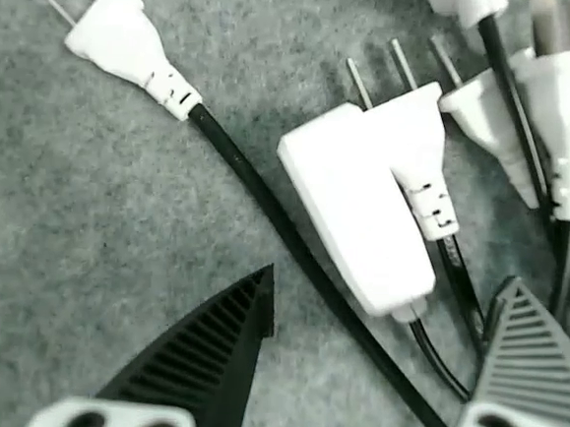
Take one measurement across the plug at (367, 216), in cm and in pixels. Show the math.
True size: about 2.2 cm
Endpoints: (322, 240), (403, 198)
Size in pixels = sqrt((403 - 322)^2 + (240 - 198)^2) = 91 px
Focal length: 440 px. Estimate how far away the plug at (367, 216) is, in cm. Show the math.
Distance from the camera = focal length * true size / size in pixels = 440 * 2.2 / 91 = 10.6 cm
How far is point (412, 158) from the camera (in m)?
0.114
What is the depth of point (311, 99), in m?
0.128
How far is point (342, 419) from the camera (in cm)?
13.7
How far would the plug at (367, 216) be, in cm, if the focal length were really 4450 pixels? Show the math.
Distance from the camera = focal length * true size / size in pixels = 4450 * 2.2 / 91 = 107.6 cm
